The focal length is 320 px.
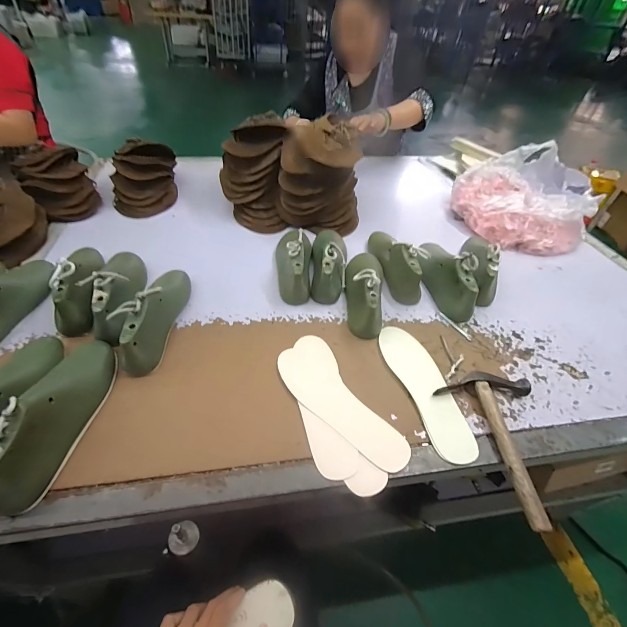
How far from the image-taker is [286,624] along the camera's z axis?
0.392m

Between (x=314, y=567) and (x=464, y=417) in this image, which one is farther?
(x=314, y=567)

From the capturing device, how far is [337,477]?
425 millimetres

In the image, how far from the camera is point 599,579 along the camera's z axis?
987 millimetres

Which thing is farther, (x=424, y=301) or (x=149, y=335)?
(x=424, y=301)

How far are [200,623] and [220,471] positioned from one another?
0.177 metres

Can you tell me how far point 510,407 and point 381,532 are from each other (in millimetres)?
418

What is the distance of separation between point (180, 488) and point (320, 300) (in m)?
0.422

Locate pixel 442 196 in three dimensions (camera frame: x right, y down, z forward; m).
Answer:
(0.413, -0.374, 1.084)

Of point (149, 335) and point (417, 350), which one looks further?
point (417, 350)

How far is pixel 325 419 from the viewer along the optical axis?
49.3cm

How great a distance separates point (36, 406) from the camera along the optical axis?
1.239 ft

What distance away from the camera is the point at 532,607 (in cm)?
88.8

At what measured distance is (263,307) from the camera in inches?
26.07

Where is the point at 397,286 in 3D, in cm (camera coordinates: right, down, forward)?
(18.1, -5.6, 71.3)

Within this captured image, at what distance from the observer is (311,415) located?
0.493 m

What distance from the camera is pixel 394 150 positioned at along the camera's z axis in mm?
1431

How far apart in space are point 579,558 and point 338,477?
3.630 feet

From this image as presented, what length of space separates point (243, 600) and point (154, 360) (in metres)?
0.368

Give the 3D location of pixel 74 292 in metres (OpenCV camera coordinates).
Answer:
(-0.422, -0.037, 0.544)

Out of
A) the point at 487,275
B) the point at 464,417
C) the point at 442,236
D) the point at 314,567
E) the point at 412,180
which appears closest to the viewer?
the point at 464,417

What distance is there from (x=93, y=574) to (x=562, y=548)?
1.301m

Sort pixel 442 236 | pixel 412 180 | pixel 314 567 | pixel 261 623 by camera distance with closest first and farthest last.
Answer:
pixel 261 623 → pixel 314 567 → pixel 442 236 → pixel 412 180
